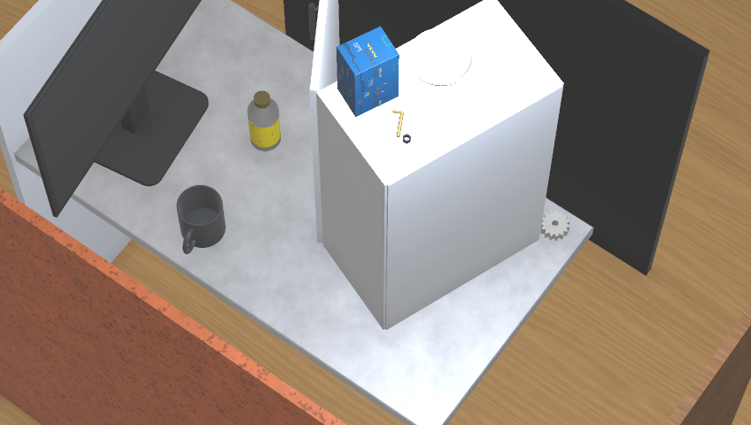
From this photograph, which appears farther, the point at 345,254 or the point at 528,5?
the point at 528,5

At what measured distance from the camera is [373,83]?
10.601 feet

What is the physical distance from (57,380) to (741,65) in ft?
5.832

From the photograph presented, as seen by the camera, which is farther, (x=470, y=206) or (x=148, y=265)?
(x=148, y=265)

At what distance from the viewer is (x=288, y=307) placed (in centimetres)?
373.9

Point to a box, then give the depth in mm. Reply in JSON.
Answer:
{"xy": [367, 71], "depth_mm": 3190}

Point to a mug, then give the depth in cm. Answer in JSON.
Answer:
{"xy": [200, 217], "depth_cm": 381.7}

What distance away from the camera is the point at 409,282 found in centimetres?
360.1

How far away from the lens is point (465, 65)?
130.75 inches

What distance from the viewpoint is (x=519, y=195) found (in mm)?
3577

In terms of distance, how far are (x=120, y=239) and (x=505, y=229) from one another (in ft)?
3.873

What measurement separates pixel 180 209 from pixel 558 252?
0.686m

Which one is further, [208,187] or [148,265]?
[148,265]

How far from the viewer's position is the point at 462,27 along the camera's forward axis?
132.68 inches

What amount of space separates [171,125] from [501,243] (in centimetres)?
66.8

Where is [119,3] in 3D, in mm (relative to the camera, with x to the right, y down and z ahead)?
(-430, -351, 3517)

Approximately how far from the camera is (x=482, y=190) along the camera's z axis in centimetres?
346.7

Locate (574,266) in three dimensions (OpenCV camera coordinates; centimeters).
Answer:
(43.4, 11.9, 457.7)

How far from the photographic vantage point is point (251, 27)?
400.9cm
